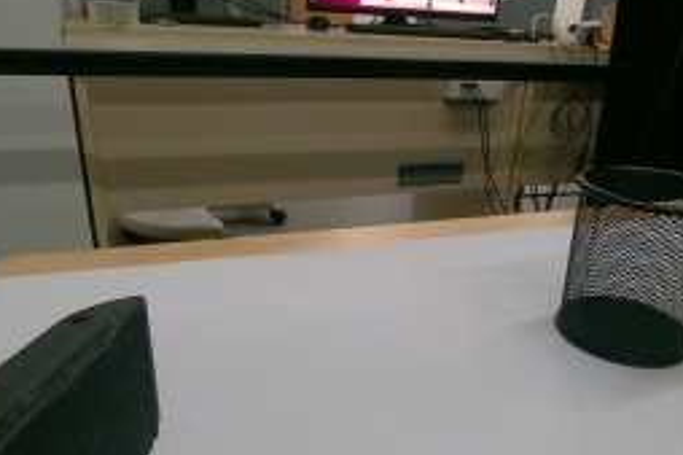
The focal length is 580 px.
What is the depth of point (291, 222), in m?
2.26
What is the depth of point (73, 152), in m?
1.27
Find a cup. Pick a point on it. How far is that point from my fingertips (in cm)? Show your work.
Where the fingertips would meet: at (417, 316), depth ≈ 11.2 cm
Cup: at (644, 265), depth ≈ 31.6 cm
Forward = object depth - fingertip depth = 31.6 - 11.2 = 20.4 cm
Right of the fingertips ≈ 14.3 cm
Down from the fingertips ≈ -1.5 cm
Straight-line distance = sqrt(forward^2 + right^2 + down^2) = sqrt(20.4^2 + 14.3^2 + (-1.5)^2) = 25.0 cm
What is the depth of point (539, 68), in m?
1.31
